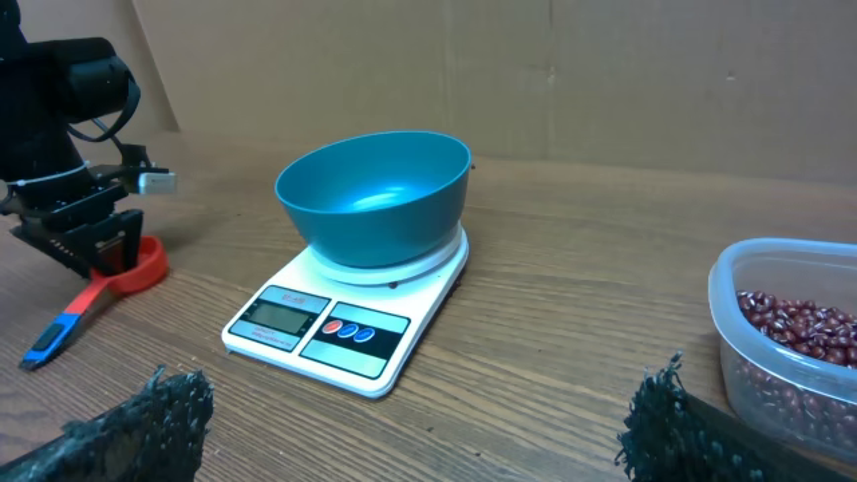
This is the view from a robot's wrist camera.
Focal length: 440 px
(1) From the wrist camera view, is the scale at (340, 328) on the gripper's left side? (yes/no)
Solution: Yes
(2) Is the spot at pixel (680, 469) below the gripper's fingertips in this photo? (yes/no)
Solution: Yes
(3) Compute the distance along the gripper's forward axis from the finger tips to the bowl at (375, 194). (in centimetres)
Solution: 36.0
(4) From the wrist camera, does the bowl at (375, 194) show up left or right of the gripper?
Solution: left
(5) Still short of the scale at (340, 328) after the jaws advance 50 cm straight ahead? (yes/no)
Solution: No
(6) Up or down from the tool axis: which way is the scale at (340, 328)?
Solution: down
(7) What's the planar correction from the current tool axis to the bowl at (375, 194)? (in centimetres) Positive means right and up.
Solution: -5.4, -7.5
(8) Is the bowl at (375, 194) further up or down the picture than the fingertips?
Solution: Up
